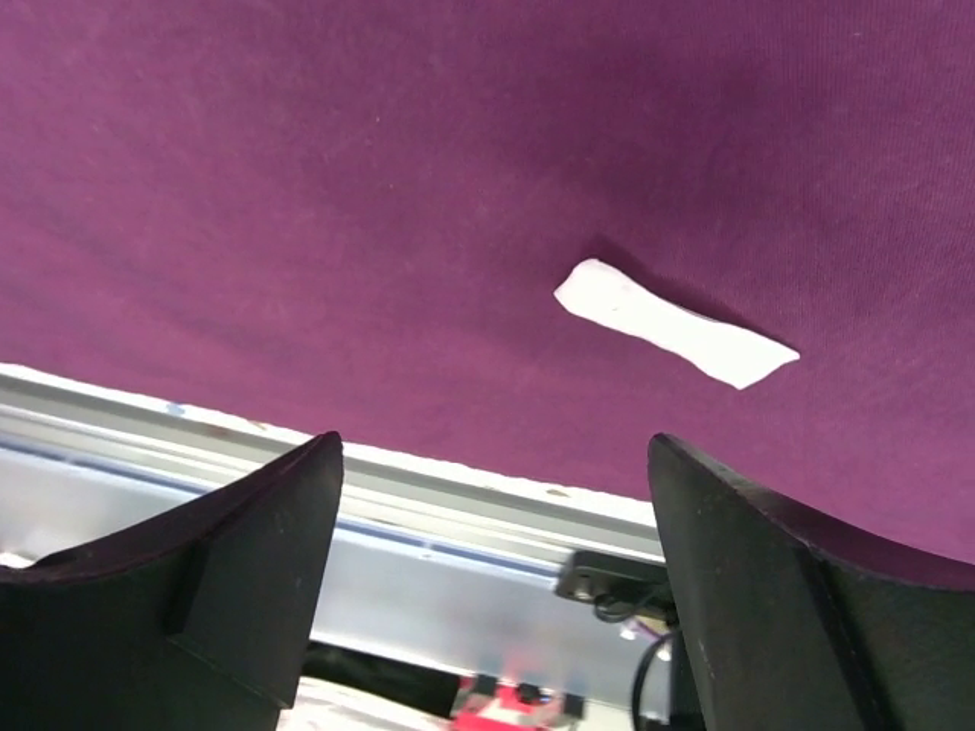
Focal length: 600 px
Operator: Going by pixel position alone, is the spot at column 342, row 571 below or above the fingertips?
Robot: below
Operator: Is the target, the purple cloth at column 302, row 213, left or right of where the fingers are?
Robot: left
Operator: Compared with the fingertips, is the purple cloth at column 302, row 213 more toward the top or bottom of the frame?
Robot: top
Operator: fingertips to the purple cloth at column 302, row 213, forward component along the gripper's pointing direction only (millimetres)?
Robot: 56
